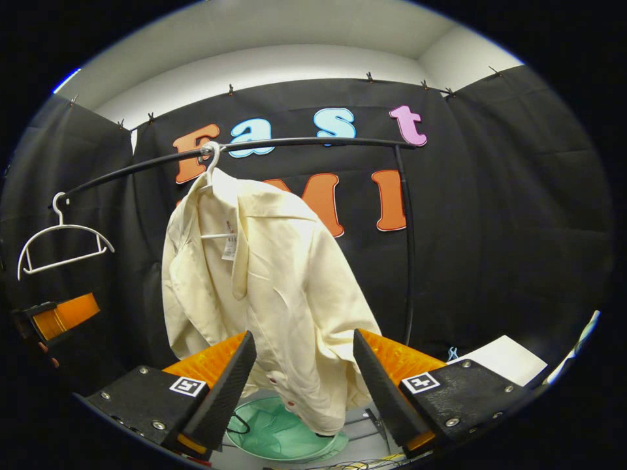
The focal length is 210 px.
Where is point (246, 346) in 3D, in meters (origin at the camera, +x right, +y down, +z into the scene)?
(-0.045, 0.087, 0.117)

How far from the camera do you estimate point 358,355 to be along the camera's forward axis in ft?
0.402

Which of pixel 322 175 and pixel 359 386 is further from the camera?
pixel 322 175

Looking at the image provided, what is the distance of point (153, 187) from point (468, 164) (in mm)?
1719

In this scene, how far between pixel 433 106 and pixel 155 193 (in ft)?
5.479

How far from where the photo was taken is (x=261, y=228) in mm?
282

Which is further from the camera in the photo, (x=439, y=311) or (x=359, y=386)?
(x=439, y=311)

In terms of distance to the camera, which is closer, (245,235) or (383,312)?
(245,235)

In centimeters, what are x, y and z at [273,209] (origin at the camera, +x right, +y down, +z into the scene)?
(-5.2, -3.9, 26.9)

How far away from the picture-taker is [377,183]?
34.17 inches

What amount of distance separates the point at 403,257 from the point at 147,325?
145.7 centimetres

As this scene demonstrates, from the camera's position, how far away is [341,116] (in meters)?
0.875

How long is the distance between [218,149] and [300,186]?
1.875 ft

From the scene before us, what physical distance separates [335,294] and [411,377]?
7.02 inches

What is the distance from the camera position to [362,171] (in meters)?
0.871

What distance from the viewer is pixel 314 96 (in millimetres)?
869

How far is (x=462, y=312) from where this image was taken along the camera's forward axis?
0.933 meters

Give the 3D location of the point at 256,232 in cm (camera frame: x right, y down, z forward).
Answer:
(-8.0, -0.5, 28.3)

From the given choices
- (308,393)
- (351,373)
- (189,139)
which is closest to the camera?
(308,393)

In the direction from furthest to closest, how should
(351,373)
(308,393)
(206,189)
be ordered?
1. (206,189)
2. (351,373)
3. (308,393)

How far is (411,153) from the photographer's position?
88.8 centimetres

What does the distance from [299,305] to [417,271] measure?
2.853ft

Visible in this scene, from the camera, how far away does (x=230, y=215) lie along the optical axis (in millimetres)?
264
